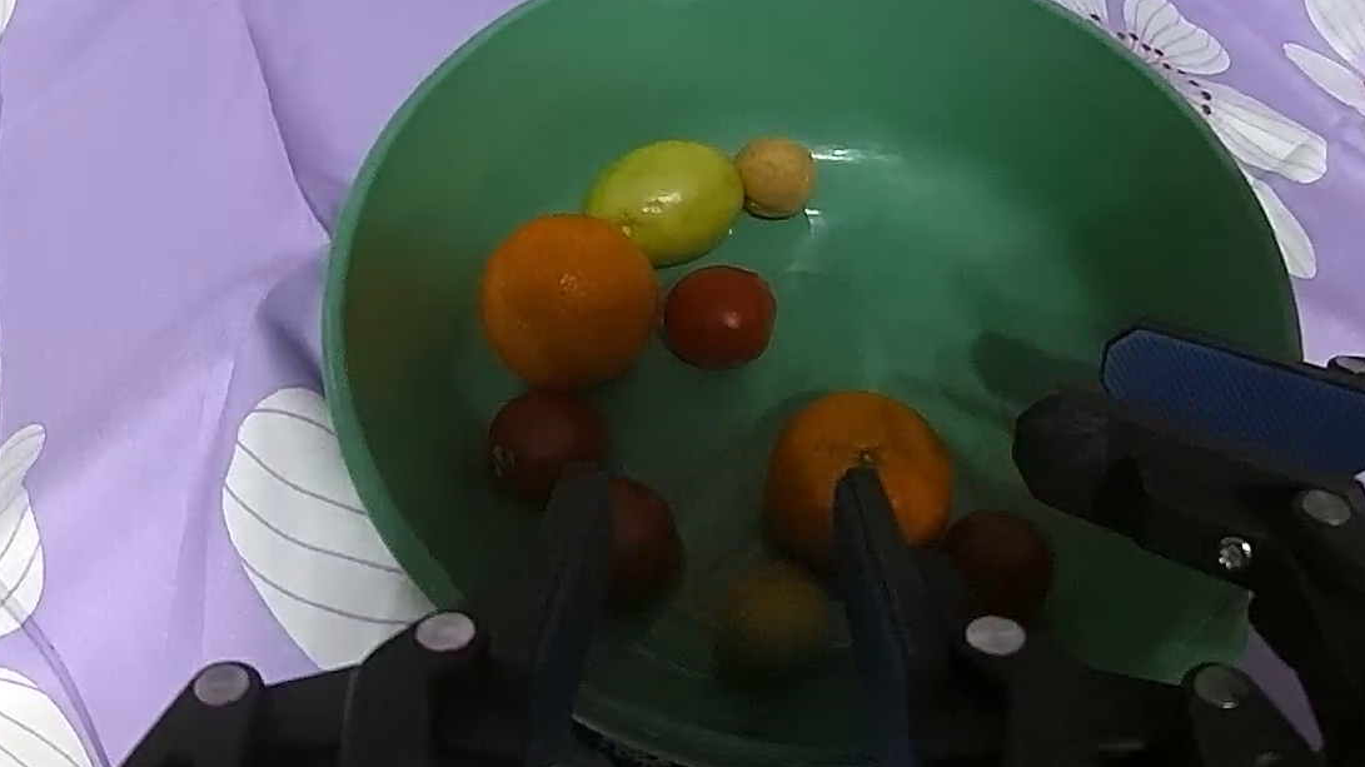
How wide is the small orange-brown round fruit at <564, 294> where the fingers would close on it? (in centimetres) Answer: 4.3 centimetres.
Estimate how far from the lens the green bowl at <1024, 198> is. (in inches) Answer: 8.4 inches.
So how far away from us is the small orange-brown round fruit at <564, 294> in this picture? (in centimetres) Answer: 17.2 centimetres.
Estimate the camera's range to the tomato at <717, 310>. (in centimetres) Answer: 19.3 centimetres.
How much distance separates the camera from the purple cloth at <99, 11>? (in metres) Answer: 0.306 metres.
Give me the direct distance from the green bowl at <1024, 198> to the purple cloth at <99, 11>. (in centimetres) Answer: 47.8 centimetres.
